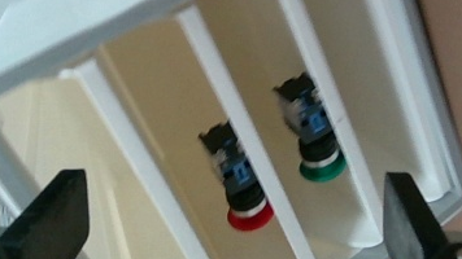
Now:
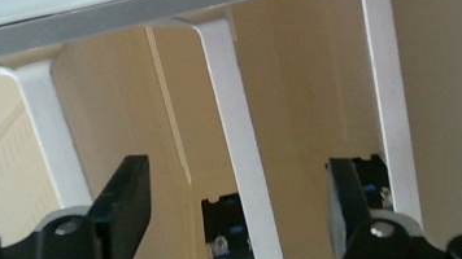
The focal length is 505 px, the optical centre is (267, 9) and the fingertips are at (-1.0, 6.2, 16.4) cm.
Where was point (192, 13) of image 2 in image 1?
[172, 8]
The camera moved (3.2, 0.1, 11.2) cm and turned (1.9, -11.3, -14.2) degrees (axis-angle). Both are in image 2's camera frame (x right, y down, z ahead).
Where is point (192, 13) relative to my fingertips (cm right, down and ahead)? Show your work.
Match in image 1: (172, 8)
Lens distortion: small
Corrected for the turn = (172, 8) rotated by (-1.9, 11.3, 14.2) degrees = (273, 14)
Parallax in x = 273 − 192 = 81 px
Pixels from centre = 273 − 267 = 6 px
Depth = (focal length × move right − pixels from centre × move ahead) / parallax = (505 × 3.2 − 6 × 11.2) / 81 = (1616 − 67.2) / 81 = 1548.8 / 81 = 19.1 cm
Right of the camera = (x − centre x) × depth / focal length = (192 − 267) × 19.1 / 505 = -2.8 cm
Down from the camera = (y − centre y) × depth / focal length = (13 − 9) × 19.1 / 505 = 0.2 cm
From the fingertips = (right, down, depth) − fingertips = (-2.8, 0.2, 19.1) − (-1.0, 6.2, 16.4) = (-1.8, -6.0, 2.7) cm
Is that point where the fingertips would close? no
